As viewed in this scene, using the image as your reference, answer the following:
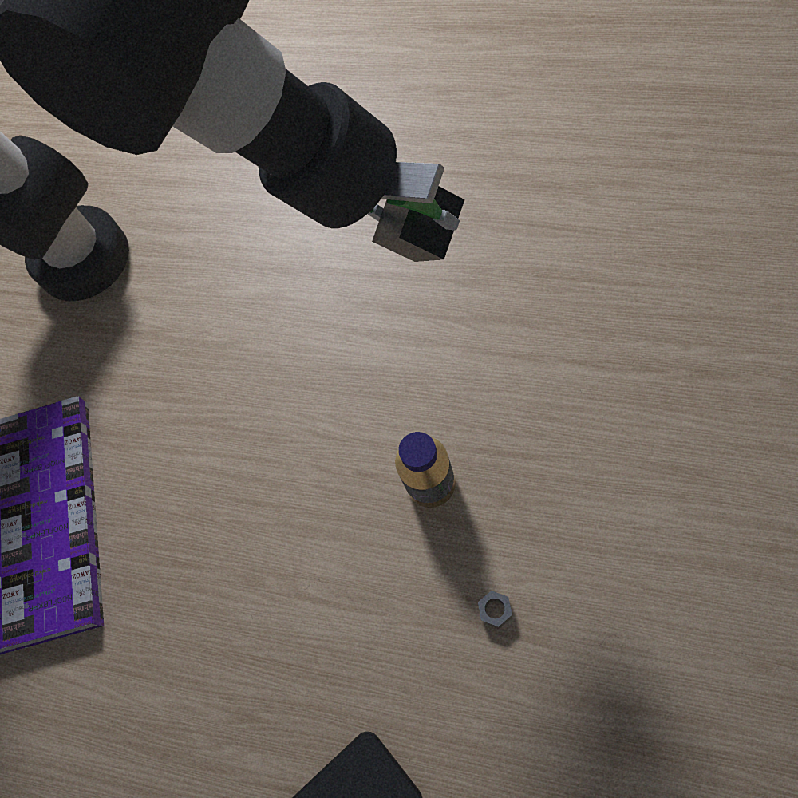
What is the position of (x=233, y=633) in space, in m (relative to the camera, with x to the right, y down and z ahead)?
(-0.144, 0.204, 0.697)

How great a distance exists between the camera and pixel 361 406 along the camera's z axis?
76.5cm

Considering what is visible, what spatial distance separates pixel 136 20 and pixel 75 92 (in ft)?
0.162

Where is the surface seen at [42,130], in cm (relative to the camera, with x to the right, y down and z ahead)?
(-44.0, -33.1, 98.6)

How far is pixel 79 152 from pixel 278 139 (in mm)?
654

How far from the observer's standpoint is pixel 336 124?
0.431m

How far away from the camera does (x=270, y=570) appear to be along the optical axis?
714 millimetres

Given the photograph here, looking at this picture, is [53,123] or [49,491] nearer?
[49,491]

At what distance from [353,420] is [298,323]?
0.413ft

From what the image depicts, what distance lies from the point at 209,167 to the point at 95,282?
0.190 meters

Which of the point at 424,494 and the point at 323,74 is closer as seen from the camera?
the point at 424,494

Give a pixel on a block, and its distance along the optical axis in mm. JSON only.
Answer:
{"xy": [417, 229], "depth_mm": 513}

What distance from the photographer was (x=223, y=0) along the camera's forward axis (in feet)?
1.177

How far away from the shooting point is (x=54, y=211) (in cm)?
77.4

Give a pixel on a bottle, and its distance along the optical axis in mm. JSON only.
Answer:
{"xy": [424, 469], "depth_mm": 643}

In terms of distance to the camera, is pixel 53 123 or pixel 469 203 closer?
pixel 469 203

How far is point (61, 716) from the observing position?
0.692 m

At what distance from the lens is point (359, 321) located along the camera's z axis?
803 millimetres

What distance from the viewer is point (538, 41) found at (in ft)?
3.000
